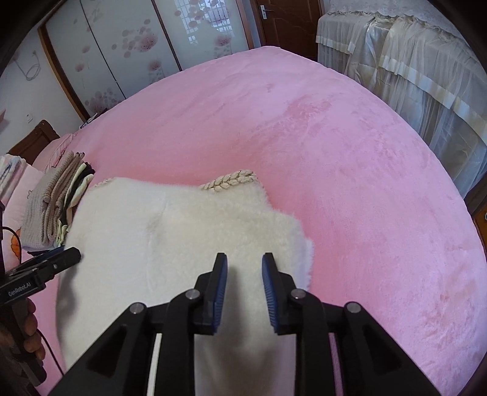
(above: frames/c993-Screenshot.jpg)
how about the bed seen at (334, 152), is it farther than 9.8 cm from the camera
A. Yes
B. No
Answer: A. Yes
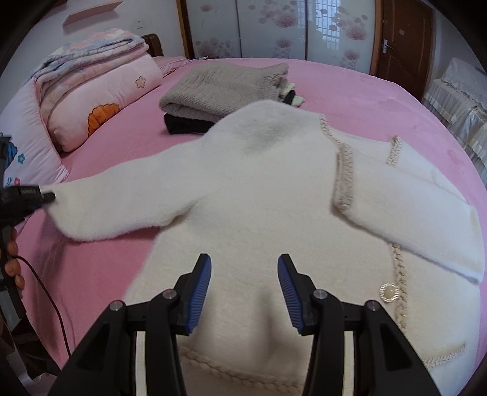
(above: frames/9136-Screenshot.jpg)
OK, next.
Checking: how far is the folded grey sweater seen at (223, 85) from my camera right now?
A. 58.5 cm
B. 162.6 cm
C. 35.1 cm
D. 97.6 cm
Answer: C. 35.1 cm
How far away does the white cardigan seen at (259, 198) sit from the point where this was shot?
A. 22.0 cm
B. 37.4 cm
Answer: A. 22.0 cm
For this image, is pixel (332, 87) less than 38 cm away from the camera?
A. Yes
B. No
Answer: B. No
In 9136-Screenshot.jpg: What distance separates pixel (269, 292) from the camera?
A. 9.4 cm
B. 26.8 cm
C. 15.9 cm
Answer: C. 15.9 cm
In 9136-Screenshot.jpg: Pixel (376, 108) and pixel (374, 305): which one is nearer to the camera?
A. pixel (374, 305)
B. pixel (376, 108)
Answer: A. pixel (374, 305)
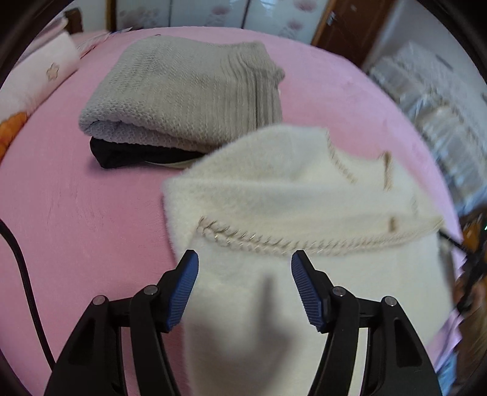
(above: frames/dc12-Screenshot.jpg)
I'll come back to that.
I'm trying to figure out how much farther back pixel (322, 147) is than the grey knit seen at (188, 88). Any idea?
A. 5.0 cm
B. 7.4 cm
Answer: A. 5.0 cm
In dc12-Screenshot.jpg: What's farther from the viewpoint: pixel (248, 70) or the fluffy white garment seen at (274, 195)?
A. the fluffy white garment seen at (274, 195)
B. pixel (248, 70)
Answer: B. pixel (248, 70)
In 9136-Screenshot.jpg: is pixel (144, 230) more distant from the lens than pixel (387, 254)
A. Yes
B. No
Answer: A. Yes
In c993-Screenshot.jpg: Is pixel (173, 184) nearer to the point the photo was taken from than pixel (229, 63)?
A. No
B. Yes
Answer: B. Yes
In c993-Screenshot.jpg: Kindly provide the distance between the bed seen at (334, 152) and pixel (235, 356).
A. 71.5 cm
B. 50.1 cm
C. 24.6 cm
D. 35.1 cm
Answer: C. 24.6 cm
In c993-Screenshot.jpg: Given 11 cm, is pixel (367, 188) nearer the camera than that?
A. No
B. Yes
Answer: A. No
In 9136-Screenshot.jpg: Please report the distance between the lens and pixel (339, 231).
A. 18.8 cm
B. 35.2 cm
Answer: A. 18.8 cm
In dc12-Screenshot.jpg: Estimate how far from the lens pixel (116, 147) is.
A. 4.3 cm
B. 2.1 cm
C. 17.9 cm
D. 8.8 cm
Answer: C. 17.9 cm
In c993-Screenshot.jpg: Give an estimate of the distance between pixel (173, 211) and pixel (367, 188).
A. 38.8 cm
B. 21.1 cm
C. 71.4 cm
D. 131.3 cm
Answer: B. 21.1 cm
